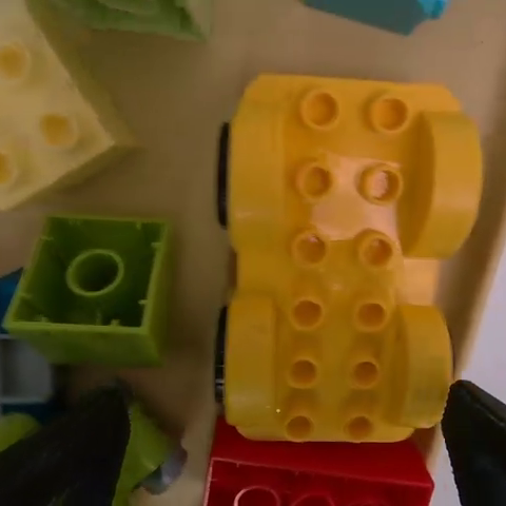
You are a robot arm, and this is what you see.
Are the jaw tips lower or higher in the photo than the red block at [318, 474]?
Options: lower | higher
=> higher
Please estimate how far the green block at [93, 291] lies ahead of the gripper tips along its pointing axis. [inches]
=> 0.8 in.
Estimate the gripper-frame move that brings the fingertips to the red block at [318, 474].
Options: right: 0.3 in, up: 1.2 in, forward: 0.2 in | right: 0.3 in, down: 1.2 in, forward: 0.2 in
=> right: 0.3 in, down: 1.2 in, forward: 0.2 in
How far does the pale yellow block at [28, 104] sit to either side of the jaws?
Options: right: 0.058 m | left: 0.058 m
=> left: 0.058 m
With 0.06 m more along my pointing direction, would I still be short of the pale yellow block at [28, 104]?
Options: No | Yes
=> No
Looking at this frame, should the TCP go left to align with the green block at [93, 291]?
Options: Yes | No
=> Yes
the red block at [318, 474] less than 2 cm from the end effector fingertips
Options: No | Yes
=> No
